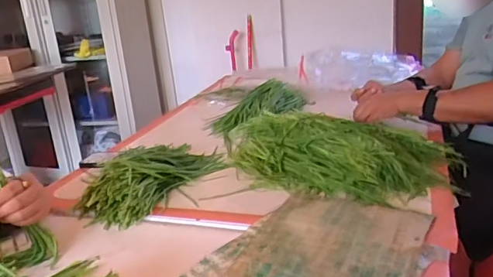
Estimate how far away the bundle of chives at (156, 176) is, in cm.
96.3
